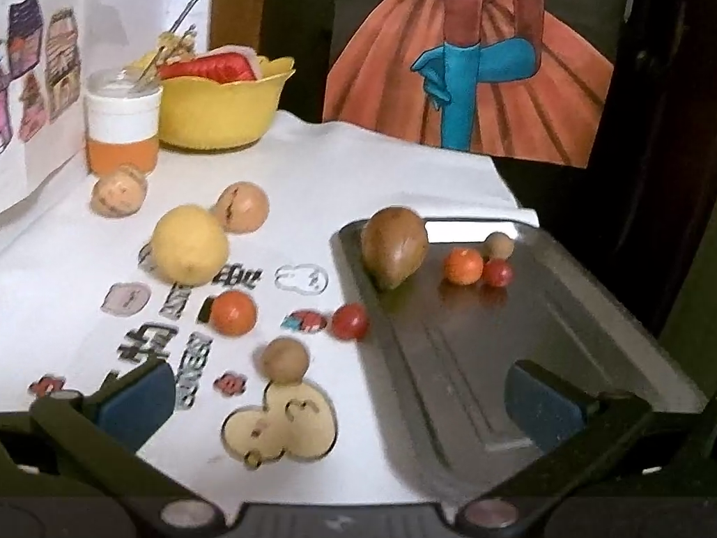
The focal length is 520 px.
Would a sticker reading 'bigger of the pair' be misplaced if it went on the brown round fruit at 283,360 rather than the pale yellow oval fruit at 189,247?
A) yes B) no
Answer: A) yes
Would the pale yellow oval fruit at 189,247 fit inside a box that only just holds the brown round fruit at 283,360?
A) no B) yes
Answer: A) no
